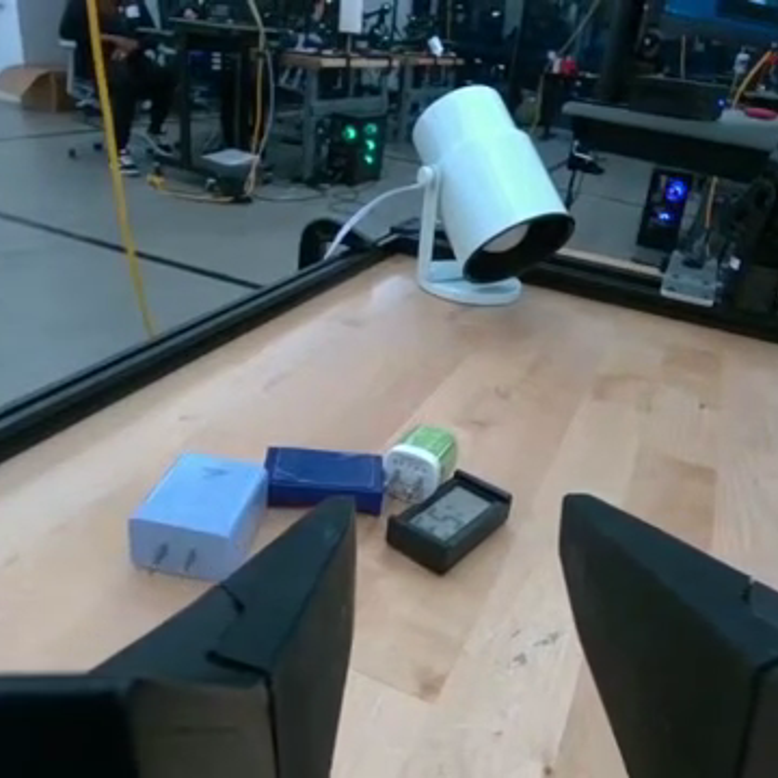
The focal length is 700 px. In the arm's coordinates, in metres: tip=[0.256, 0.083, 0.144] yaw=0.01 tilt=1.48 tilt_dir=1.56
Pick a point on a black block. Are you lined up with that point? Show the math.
Black block: pixel (448, 519)
Where the gripper would land if it went straight down: below the picture
Gap right in the picture ≈ 0.035 m
Gap up in the picture ≈ 0.195 m
Picture right, in the arm's axes = (cos(yaw), sin(yaw)) = (cos(0.01), sin(0.01)) = (1.000, 0.010)
Picture up, in the arm's axes = (-sin(yaw), cos(yaw)) = (-0.010, 1.000)
Move = gap right × picture right + gap up × picture up = 0.035 × (1.000, 0.010) + 0.195 × (-0.010, 1.000) = (0.033, 0.195) m
Goal = tip + move = (0.256, 0.083) + (0.033, 0.195) = (0.289, 0.278) m
Length of the move = √(0.033² + 0.195²) = 0.198 m
Lined up (within 0.02 m)? 0.198 ≥ 0.02, so no
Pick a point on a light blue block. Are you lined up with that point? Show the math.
Light blue block: pixel (197, 513)
Where the gripper would land if it went straight down: below the picture
Gap right in the picture ≈ -0.080 m
Gap up in the picture ≈ 0.164 m
Picture right, in the arm's axes = (cos(yaw), sin(yaw)) = (cos(0.01), sin(0.01)) = (1.000, 0.010)
Picture up, in the arm's axes = (-sin(yaw), cos(yaw)) = (-0.010, 1.000)
Move = gap right × picture right + gap up × picture up = -0.080 × (1.000, 0.010) + 0.164 × (-0.010, 1.000) = (-0.082, 0.163) m
Goal = tip + move = (0.256, 0.083) + (-0.082, 0.163) = (0.174, 0.246) m
Length of the move = √((-0.082)² + 0.163²) = 0.182 m
Lined up (within 0.02 m)? 0.182 ≥ 0.02, so no
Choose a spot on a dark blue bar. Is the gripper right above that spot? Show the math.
Dark blue bar: pixel (323, 476)
Where the gripper would land if it went straight down: below the picture
Gap right in the picture ≈ -0.029 m
Gap up in the picture ≈ 0.217 m
Picture right, in the arm's axes = (cos(yaw), sin(yaw)) = (cos(0.01), sin(0.01)) = (1.000, 0.010)
Picture up, in the arm's axes = (-sin(yaw), cos(yaw)) = (-0.010, 1.000)
Move = gap right × picture right + gap up × picture up = -0.029 × (1.000, 0.010) + 0.217 × (-0.010, 1.000) = (-0.031, 0.217) m
Goal = tip + move = (0.256, 0.083) + (-0.031, 0.217) = (0.225, 0.300) m
Length of the move = √((-0.031)² + 0.217²) = 0.219 m
Lined up (within 0.02 m)? 0.219 ≥ 0.02, so no
